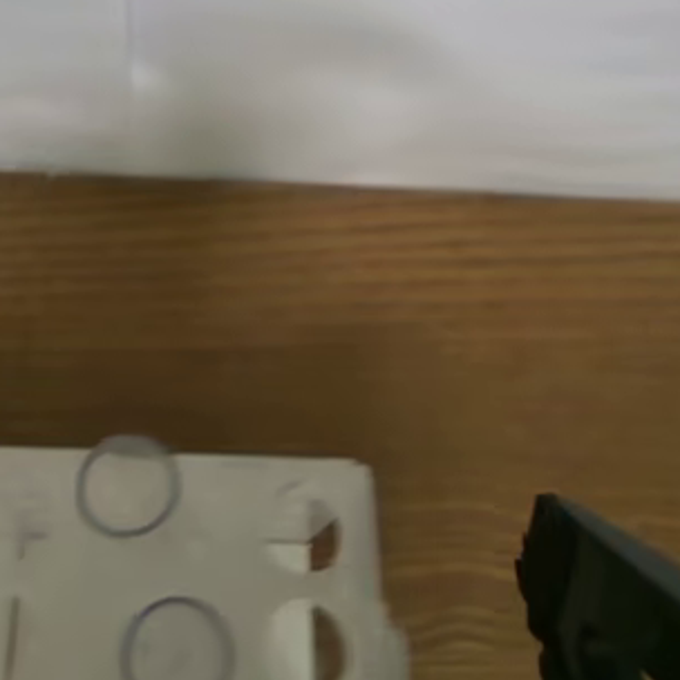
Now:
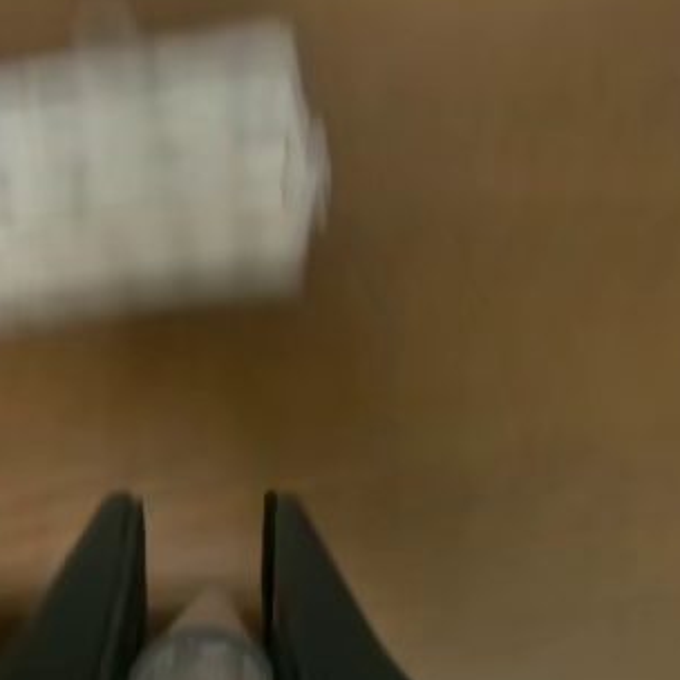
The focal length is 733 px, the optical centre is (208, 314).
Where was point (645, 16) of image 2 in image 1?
out of view
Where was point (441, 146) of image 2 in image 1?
[504, 354]
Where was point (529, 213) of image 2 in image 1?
[616, 448]
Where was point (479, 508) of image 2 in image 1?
out of view
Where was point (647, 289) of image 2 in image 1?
out of view
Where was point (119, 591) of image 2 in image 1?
on the gripper
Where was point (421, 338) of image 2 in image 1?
[490, 617]
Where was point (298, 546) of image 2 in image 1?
on the gripper
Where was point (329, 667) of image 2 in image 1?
on the gripper
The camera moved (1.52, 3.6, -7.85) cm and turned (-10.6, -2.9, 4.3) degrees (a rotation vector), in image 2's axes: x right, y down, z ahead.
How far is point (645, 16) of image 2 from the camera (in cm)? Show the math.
Match in image 1: out of view, so can't triangulate
Depth by eye ≈ 37.6 cm
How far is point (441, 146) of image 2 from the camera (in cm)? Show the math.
Match in image 1: (504, 354)
Lens distortion: small
Without the rotation = (504, 354) rotated by (10.6, 2.9, -4.3) degrees = (548, 193)
Parallax in x = 548 − 441 = 107 px
Pixels from centre = 548 − 208 = 340 px
Depth = (focal length × move right − pixels from centre × move ahead) / parallax = (733 × 1.52 − 340 × (-7.85)) / 107 = (1114.16 − (-2669)) / 107 = 3783.16 / 107 = 35.4 cm
